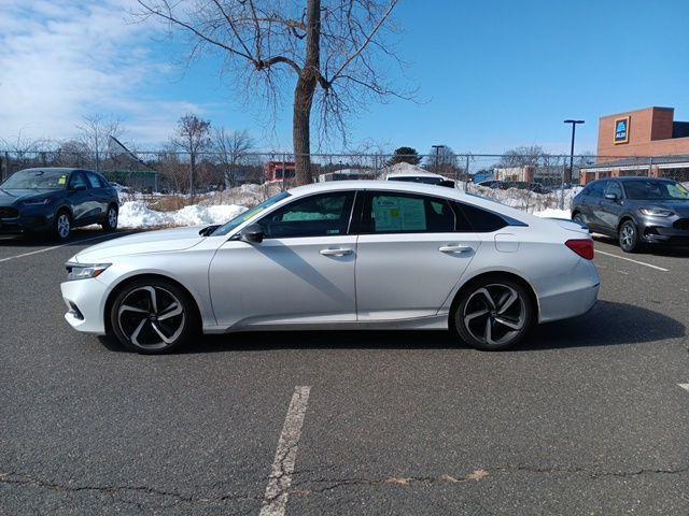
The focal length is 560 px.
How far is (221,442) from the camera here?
3299mm

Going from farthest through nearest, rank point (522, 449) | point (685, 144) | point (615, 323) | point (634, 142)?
1. point (634, 142)
2. point (685, 144)
3. point (615, 323)
4. point (522, 449)

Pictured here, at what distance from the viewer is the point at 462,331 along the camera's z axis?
4902mm

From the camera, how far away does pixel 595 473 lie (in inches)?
117

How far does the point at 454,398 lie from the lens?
393 cm

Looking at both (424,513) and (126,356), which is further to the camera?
(126,356)

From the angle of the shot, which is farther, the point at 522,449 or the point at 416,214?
the point at 416,214

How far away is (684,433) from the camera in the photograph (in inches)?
135

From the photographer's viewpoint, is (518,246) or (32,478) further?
(518,246)

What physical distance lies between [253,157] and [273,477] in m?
16.9

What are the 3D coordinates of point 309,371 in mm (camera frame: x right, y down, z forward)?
(-277, 900, 4422)

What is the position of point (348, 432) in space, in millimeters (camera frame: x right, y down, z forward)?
(23, 1075, 3428)

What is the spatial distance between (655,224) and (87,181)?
40.4 ft

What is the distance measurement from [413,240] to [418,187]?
56cm

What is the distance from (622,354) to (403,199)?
92.8 inches

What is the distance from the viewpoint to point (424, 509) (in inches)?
105

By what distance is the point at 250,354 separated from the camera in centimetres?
482

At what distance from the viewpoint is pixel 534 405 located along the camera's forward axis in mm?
3809

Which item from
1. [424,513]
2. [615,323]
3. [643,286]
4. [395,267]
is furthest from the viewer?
[643,286]

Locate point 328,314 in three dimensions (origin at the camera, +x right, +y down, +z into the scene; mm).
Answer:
(-135, 489, 4828)

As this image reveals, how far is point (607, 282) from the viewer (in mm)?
8062

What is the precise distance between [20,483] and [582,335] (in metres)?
4.73

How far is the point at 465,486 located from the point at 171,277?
2.97 meters
